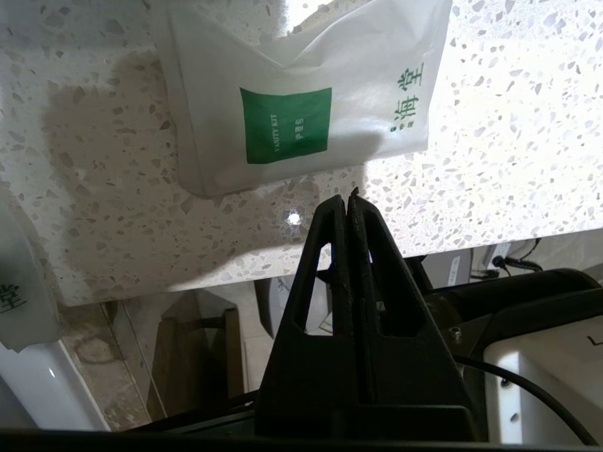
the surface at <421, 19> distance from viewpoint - 144 millimeters
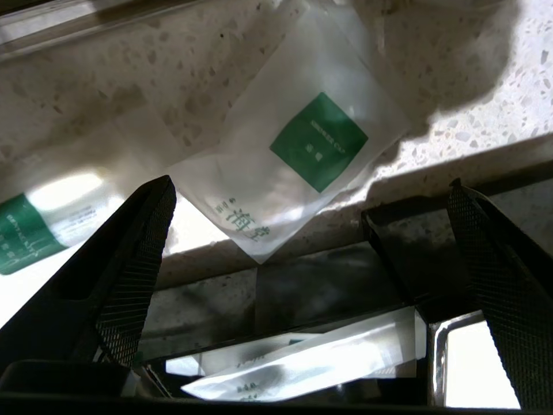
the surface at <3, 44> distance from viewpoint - 122 millimeters
